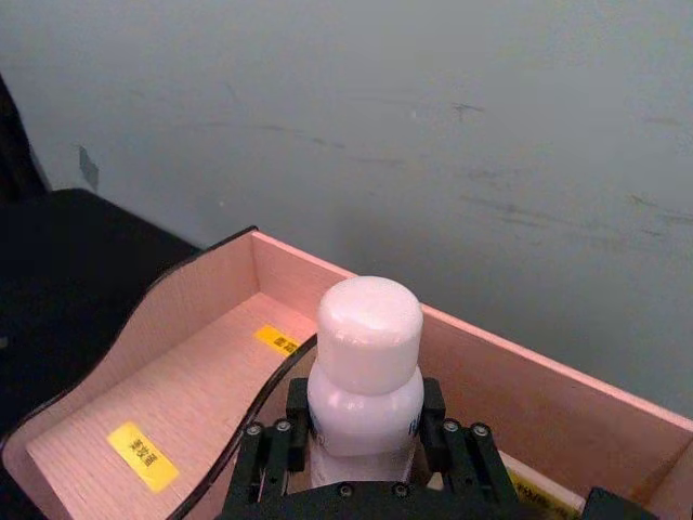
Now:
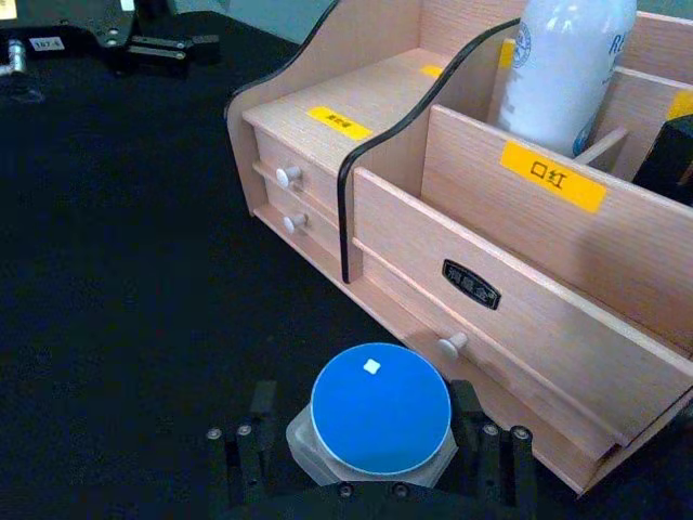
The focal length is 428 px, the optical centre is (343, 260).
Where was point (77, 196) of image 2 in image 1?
out of view
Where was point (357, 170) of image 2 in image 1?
out of view
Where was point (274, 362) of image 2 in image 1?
out of view
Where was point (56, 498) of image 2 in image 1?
out of view
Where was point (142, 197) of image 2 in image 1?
out of view
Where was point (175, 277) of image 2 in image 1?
out of view
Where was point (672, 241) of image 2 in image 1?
out of view
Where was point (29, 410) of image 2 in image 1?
out of view
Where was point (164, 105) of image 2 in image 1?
out of view
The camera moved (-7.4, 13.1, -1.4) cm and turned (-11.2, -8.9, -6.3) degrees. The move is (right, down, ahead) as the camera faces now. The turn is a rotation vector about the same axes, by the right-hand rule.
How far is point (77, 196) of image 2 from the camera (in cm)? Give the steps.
In image 1: out of view, so can't triangulate
Depth ≈ 36.2 cm
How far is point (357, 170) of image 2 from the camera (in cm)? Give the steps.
In image 1: out of view, so can't triangulate
Depth ≈ 21.5 cm
